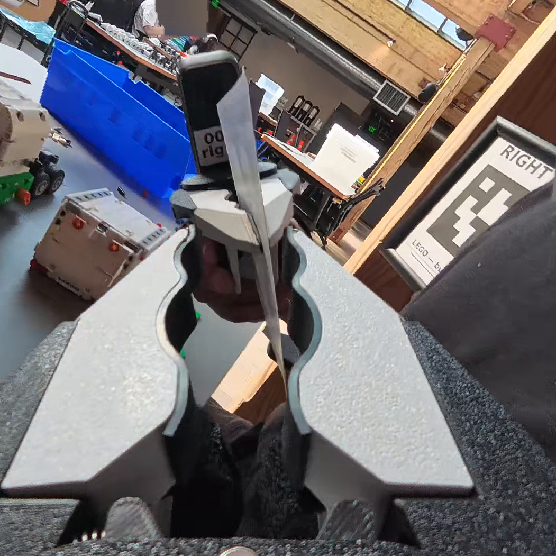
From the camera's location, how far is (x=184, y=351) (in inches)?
14.97

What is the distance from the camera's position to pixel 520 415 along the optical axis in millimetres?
263

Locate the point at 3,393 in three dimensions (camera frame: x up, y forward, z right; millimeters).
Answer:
(-21, 74, -50)

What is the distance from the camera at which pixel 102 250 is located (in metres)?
0.327

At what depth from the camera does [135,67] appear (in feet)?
11.001

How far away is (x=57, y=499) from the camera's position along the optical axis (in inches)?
2.34

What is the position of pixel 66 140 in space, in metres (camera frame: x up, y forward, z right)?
(0.197, 0.593, -0.309)

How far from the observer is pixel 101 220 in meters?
0.330

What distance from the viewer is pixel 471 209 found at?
2.539 ft

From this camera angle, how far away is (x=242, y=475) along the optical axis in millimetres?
338

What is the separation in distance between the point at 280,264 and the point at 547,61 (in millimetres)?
867

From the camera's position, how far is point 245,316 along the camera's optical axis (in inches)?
12.60

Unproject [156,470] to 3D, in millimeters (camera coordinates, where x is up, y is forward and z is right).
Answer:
(-31, 68, -20)
